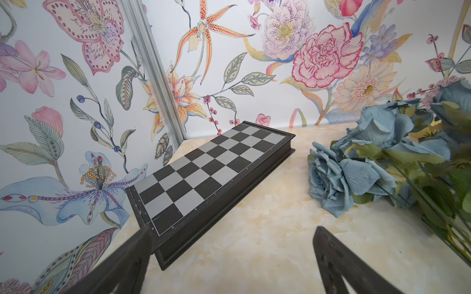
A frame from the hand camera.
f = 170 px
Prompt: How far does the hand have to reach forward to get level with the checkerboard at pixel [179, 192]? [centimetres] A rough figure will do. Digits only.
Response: 15

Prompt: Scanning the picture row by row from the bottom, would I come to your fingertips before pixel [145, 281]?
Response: no

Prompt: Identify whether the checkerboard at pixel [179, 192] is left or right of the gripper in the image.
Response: left

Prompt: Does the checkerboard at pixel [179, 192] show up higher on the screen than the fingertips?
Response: yes

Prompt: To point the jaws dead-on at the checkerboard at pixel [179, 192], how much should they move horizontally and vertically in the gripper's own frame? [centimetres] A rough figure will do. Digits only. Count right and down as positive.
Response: (-9, 10)

